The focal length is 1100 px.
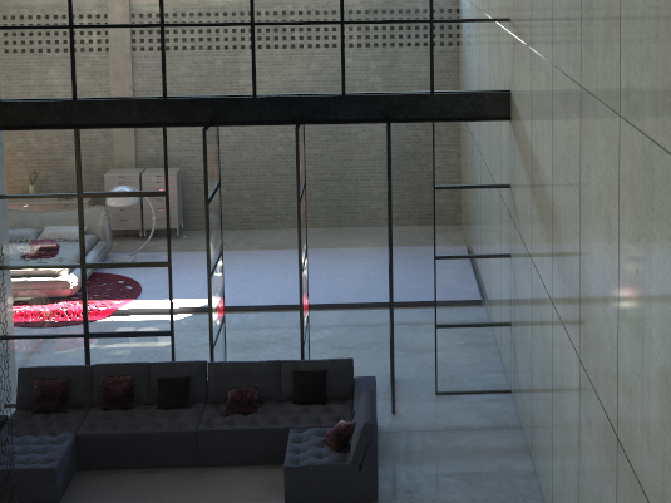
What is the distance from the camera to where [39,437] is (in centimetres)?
1270

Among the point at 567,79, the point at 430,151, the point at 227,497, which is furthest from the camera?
the point at 430,151

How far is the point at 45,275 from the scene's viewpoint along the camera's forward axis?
1408 centimetres

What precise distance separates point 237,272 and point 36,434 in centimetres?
669

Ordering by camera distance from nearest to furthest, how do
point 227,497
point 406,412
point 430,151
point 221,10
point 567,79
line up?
point 567,79 → point 227,497 → point 221,10 → point 406,412 → point 430,151

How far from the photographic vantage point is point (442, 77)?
1321cm

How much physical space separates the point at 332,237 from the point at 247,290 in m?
3.47

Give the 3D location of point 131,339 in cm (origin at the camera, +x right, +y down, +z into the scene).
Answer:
(-251, 104, 1427)

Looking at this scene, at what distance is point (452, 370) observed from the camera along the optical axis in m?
14.3

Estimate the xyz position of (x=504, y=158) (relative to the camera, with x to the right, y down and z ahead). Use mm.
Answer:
(2080, -1124, 13474)

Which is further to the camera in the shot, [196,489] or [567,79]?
[196,489]

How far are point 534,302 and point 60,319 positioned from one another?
19.7ft

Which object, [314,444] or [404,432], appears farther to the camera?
[404,432]

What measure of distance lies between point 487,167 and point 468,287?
5.06 feet

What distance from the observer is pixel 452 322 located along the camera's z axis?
14.1 meters

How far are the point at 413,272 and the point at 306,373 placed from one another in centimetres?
592

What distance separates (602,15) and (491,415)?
704cm

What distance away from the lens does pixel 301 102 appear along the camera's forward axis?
43.8 feet

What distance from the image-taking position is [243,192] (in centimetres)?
2183

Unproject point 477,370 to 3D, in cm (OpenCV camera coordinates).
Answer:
(179, 147, 1427)

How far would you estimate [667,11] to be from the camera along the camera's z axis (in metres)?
5.93

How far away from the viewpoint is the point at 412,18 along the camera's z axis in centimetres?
1302

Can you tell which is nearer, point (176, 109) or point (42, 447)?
point (42, 447)
